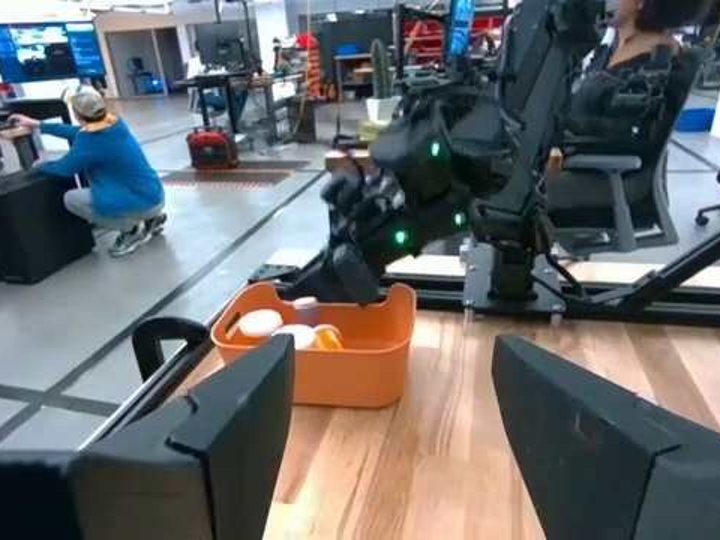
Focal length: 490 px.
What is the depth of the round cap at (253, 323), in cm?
53.7
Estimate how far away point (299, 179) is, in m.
4.587
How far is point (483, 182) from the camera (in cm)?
43.3
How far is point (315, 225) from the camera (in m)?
3.429
